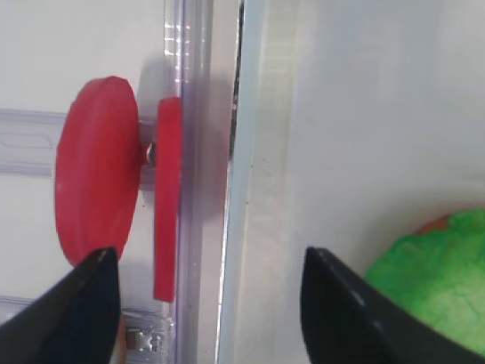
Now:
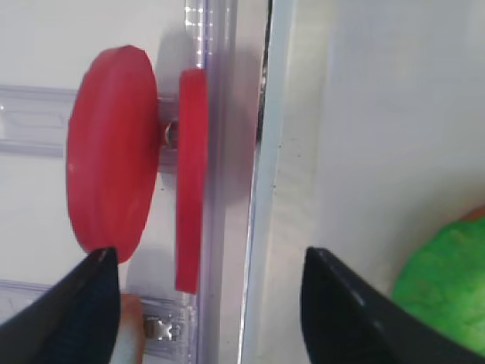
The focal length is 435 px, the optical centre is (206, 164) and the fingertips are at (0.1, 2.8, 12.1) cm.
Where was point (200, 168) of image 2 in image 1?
[177, 185]
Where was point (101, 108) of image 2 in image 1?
[87, 134]
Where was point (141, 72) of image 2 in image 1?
[123, 100]
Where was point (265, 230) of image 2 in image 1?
[239, 243]
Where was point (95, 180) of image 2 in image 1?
[81, 198]
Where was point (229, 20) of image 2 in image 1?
[204, 49]
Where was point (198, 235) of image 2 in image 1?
[175, 246]
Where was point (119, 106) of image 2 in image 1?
[103, 132]
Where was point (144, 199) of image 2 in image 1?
[126, 216]
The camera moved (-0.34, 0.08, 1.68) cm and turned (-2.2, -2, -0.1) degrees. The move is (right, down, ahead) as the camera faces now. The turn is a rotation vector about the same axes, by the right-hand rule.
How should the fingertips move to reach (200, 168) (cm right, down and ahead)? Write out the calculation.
Same point in image 1: (177, 185)
Lens distortion: small
With the camera's turn undone = (177, 185) rotated by (2.2, 2, 0.1) degrees = (192, 168)
Disparity in x = 192 - 200 = -8 px, too small to triangulate
Depth by eye: about 12.6 cm
Right of the camera = (x - centre x) * depth / focal length = (200 - 206) * 12.6 / 435 = -0.2 cm
Down from the camera = (y - centre y) * depth / focal length = (168 - 164) * 12.6 / 435 = 0.1 cm
From the fingertips = (right, down, depth) - fingertips = (-0.2, 0.1, 12.6) - (0.1, 2.8, 12.1) = (-0.3, -2.7, 0.5) cm
Is that point where the fingertips would close? no
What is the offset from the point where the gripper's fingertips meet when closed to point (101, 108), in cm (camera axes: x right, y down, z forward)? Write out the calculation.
Same point in image 1: (87, 134)
Lens distortion: small
With the camera's turn undone = (87, 134) rotated by (2.2, 2, 0.1) degrees = (103, 117)
Disparity in y = 117 - 108 = 9 px, too small to triangulate
Depth by eye: about 12.8 cm
Right of the camera = (x - centre x) * depth / focal length = (101 - 206) * 12.8 / 435 = -3.1 cm
Down from the camera = (y - centre y) * depth / focal length = (108 - 164) * 12.8 / 435 = -1.6 cm
From the fingertips = (right, down, depth) - fingertips = (-3.1, -1.6, 12.8) - (0.1, 2.8, 12.1) = (-3.2, -4.4, 0.7) cm
Is that point where the fingertips would close? no
